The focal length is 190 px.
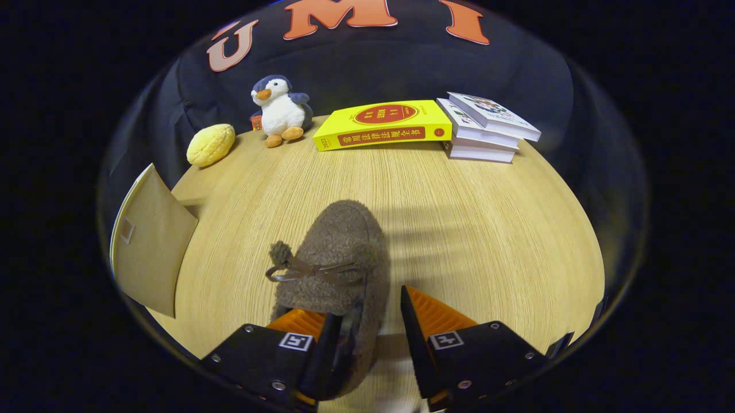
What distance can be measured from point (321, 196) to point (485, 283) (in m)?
0.273

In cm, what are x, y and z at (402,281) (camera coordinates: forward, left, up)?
(19.6, -3.4, -8.6)

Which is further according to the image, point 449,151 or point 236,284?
point 449,151

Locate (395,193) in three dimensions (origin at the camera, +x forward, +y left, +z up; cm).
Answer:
(28.1, -3.5, 3.6)

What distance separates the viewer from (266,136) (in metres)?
0.462

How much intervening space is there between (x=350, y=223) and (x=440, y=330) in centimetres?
12.9

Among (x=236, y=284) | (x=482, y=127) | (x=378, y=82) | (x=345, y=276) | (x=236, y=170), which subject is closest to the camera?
(x=345, y=276)

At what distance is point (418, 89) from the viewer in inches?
18.16

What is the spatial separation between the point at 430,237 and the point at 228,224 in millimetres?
332

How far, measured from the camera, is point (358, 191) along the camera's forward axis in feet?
0.948

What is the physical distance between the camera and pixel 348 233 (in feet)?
0.544

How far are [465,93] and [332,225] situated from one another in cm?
63.9

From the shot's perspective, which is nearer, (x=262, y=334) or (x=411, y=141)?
(x=262, y=334)

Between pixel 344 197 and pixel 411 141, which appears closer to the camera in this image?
pixel 344 197

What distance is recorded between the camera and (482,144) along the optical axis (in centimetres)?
30.0

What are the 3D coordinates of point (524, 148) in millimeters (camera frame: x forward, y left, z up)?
(359, -417, 206)

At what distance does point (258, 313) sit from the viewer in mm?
170

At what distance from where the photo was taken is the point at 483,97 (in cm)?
43.5

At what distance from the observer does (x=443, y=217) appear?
247mm

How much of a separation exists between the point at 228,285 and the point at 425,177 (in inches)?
14.33

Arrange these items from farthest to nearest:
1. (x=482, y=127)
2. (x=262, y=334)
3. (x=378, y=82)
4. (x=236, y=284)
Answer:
(x=378, y=82)
(x=482, y=127)
(x=236, y=284)
(x=262, y=334)

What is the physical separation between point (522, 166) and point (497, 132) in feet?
0.394

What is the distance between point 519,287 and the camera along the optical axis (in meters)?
0.169
